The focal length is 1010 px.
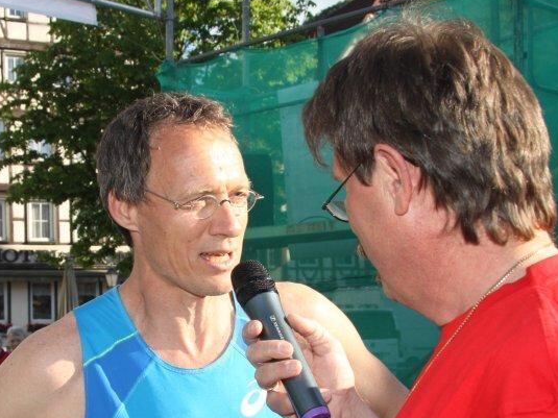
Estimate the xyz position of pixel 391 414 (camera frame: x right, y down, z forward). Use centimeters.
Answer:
(27, 49, 242)

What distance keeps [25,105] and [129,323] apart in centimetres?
2079

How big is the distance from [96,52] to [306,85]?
1504cm

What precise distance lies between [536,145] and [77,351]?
1.24 meters

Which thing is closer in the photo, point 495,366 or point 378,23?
point 495,366

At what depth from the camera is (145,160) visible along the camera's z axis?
244cm

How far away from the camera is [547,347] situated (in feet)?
3.70

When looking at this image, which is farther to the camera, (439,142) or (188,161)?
(188,161)

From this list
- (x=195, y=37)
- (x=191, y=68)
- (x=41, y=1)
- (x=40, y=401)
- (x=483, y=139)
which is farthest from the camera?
(x=195, y=37)

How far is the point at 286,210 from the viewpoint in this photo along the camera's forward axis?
6.49 metres

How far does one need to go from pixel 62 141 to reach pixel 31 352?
19.7 metres

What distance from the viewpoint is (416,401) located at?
4.15 ft

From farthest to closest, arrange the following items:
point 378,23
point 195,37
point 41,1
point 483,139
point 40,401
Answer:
point 195,37, point 41,1, point 378,23, point 40,401, point 483,139

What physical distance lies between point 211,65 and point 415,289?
19.6 feet

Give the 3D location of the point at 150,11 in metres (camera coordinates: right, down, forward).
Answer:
(-1.21, -1.86, 9.58)

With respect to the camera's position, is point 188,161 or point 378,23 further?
point 378,23

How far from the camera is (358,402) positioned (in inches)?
79.2

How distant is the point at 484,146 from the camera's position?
4.50 ft

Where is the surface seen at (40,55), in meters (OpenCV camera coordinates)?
(-5.16, -3.32, 21.66)

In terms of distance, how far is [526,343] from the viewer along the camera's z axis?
3.77ft

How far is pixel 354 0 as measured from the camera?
1457 inches

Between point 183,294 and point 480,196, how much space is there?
3.92ft

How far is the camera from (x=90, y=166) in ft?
68.9
